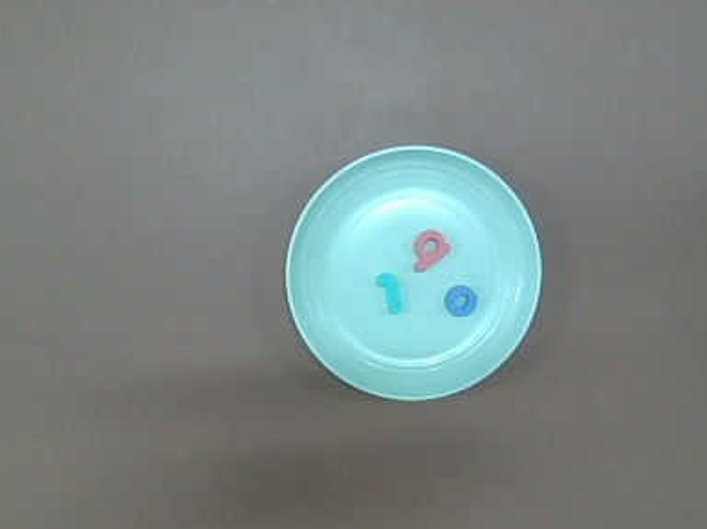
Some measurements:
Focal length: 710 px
* **the point at (539, 26) distance from lens:** 56.5 cm
* **sensor-to-point at (145, 99) distance:** 56.0 cm
* **depth to the point at (587, 237):** 57.7 cm
* **estimated depth of the point at (44, 52):** 55.5 cm
* **d(the point at (44, 52), the point at (444, 295)):** 36.3 cm
